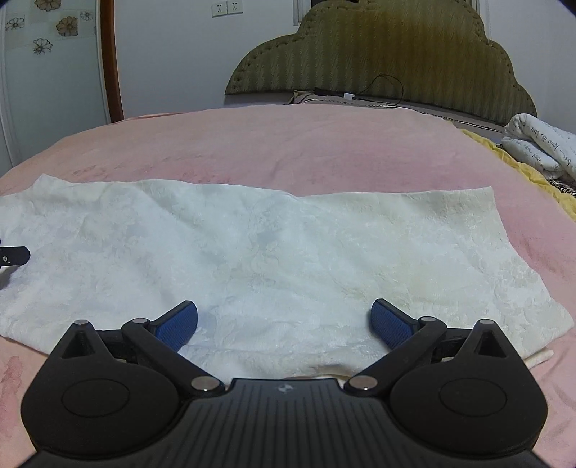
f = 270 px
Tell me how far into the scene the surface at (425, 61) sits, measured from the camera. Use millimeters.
Approx. 1108 millimeters.
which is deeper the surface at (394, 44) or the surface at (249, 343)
The surface at (394, 44).
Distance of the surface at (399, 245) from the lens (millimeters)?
Approx. 182 millimeters.
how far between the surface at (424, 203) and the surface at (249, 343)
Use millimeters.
Approx. 175 millimeters.
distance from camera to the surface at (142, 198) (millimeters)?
Approx. 227 millimeters.
